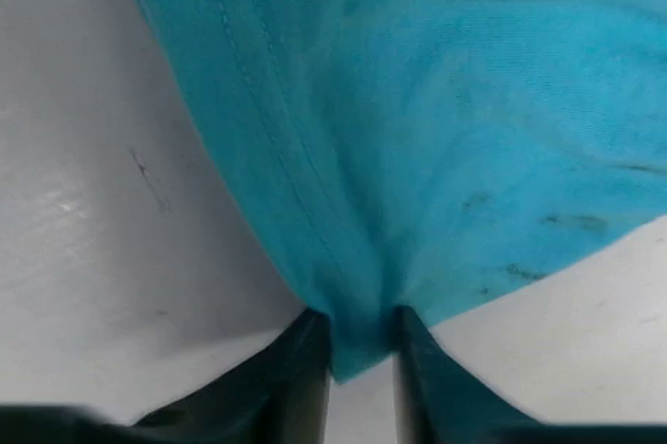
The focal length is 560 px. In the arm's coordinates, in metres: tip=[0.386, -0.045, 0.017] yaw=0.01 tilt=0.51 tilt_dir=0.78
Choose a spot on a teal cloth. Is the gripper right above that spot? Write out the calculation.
Teal cloth: at (446, 95)
Spot straight below the gripper: (362, 316)
Error right in the image ≈ 0.022 m
Error up in the image ≈ 0.056 m
Image right, in the arm's axes = (cos(yaw), sin(yaw)) = (cos(0.01), sin(0.01)) = (1.000, 0.010)
Image up, in the arm's axes = (-sin(yaw), cos(yaw)) = (-0.010, 1.000)
Move = error right · image right + error up · image up = 0.022 · (1.000, 0.010) + 0.056 · (-0.010, 1.000) = (0.021, 0.056) m
Target = tip + move = (0.386, -0.045) + (0.021, 0.056) = (0.407, 0.011) m
Length of the move = √(0.021² + 0.056²) = 0.060 m
Lined up (within 0.02 m)? 0.060 ≥ 0.02, so no
